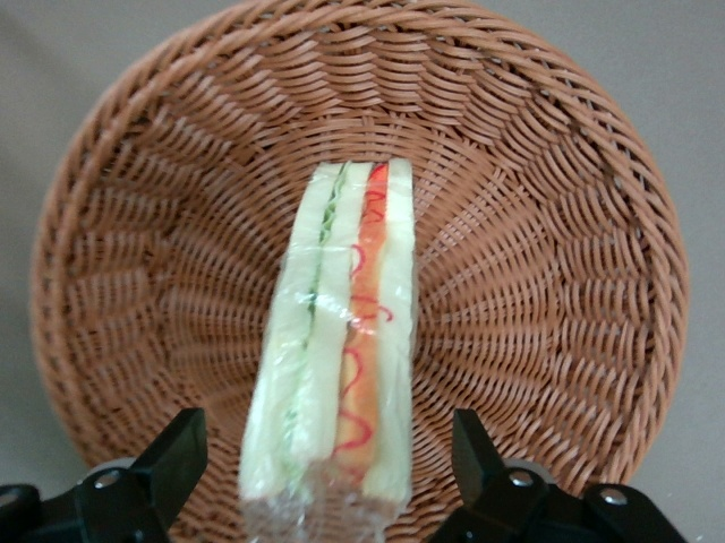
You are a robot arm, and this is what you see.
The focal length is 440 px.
which is nearer, the sandwich at 339,352 or the round brown wicker basket at 544,226 The sandwich
Compute the norm of the vector from the round brown wicker basket at 544,226 to the sandwich at 339,352. (in millimetres) 138 millimeters
Can you tell if point 177,393 is more than 400 millimeters away from the camera? True or false? False
Say the depth of point 189,125. (in millimetres) 197 millimeters
At what distance from the camera does point 445,59 appear? (in millimetres) 180 millimeters
Of the two, point 477,365 and point 82,286, which is closest to the camera? Point 82,286
Does the gap between the lens and point 47,368 exceed 100 millimeters? True or false? True
